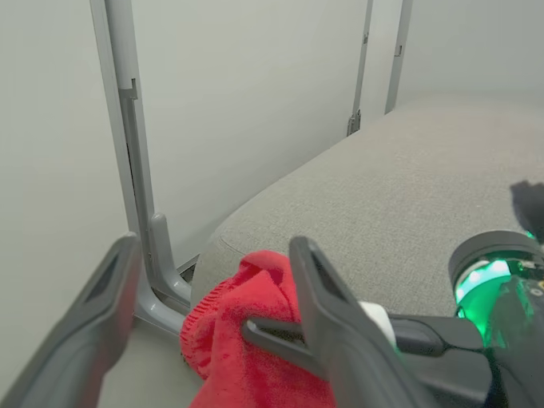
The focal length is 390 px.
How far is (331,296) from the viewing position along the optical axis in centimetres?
8.2

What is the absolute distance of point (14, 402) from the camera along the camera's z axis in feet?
0.186

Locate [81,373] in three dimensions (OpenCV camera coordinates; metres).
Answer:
(-0.034, 0.031, 0.066)

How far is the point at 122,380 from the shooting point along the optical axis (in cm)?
68.9

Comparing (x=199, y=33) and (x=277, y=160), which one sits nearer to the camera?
(x=199, y=33)

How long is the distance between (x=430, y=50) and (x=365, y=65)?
240 mm

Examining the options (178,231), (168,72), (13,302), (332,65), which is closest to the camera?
(13,302)

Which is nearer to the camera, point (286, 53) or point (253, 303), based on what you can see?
point (253, 303)

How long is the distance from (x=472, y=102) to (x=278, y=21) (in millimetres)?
524

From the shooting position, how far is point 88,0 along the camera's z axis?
526 millimetres

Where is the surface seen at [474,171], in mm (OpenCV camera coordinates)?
(301, -49, 625)

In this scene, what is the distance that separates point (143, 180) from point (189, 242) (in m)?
0.226

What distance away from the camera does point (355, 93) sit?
5.238ft

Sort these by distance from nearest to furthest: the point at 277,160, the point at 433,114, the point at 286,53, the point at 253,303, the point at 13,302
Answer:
the point at 253,303 → the point at 13,302 → the point at 433,114 → the point at 286,53 → the point at 277,160

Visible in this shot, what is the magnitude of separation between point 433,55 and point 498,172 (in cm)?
99.7

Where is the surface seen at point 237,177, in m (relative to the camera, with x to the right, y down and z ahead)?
(-0.089, -0.067, 0.995)

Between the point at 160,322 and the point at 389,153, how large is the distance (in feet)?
1.720

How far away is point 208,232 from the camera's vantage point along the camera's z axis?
0.939 metres

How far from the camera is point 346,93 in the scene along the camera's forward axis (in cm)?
149.6

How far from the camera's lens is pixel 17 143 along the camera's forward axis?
0.481m

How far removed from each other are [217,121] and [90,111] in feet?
1.090

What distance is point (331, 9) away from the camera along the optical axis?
1213mm

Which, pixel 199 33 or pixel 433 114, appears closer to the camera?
pixel 199 33
